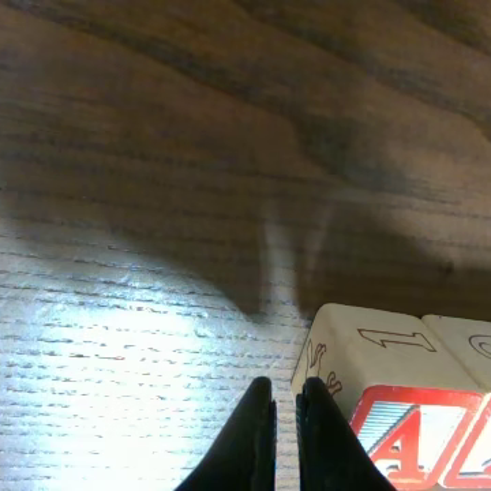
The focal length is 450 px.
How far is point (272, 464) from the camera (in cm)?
8.5
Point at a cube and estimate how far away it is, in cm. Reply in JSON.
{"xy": [403, 388], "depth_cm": 8.7}
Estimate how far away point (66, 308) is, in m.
0.096
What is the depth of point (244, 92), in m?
0.086
